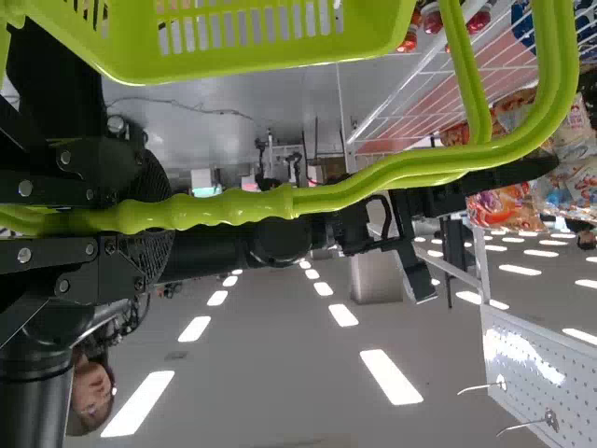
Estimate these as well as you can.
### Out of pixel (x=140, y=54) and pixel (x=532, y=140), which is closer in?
In the comparison between pixel (x=140, y=54) and pixel (x=532, y=140), the closer to the camera is pixel (x=532, y=140).

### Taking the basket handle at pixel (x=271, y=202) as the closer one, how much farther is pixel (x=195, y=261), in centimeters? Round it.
The camera's distance to pixel (x=195, y=261) is greater than its distance to the basket handle at pixel (x=271, y=202) by 27 cm.

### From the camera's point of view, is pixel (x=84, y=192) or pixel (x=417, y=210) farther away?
When pixel (x=417, y=210) and pixel (x=84, y=192) are compared by camera distance, the farther is pixel (x=417, y=210).

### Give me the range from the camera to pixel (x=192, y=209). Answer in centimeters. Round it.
The camera depth at pixel (x=192, y=209) is 15 cm.

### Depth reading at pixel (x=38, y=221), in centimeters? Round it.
The z-distance from the camera to pixel (x=38, y=221) is 13 cm.

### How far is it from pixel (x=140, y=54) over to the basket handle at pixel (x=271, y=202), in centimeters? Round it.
A straight line from pixel (x=140, y=54) to the basket handle at pixel (x=271, y=202) would be 21 cm long.

